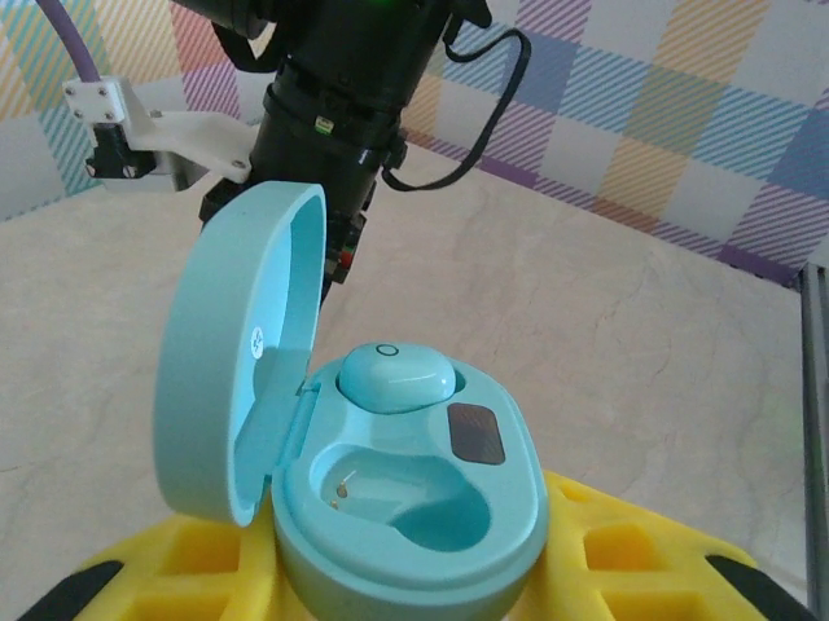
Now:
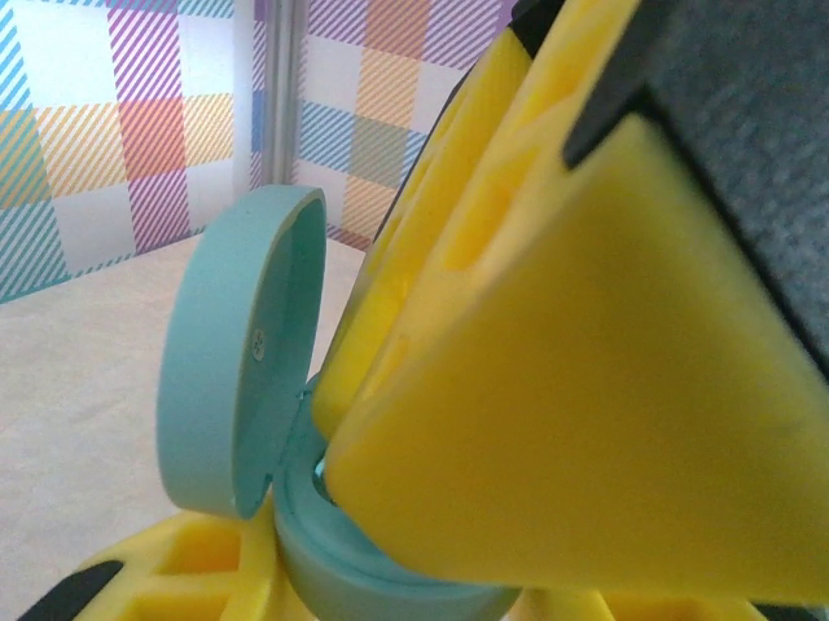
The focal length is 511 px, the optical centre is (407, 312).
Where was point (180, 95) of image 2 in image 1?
out of view
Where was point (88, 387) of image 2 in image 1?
[167, 260]
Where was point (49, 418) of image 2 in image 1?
[139, 284]
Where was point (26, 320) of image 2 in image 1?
[108, 204]
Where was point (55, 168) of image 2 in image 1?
[116, 60]
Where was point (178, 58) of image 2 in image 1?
out of view
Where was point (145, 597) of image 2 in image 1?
on the gripper
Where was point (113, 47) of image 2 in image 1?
out of view
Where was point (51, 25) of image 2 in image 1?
out of view
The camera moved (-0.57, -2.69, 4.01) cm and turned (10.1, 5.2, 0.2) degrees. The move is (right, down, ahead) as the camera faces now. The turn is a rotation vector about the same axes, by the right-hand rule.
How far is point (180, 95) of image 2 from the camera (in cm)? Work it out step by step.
Same point in image 1: out of view, so can't triangulate
Depth: about 60.8 cm
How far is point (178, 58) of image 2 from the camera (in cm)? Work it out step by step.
Same point in image 1: out of view, so can't triangulate
Depth: about 58.9 cm
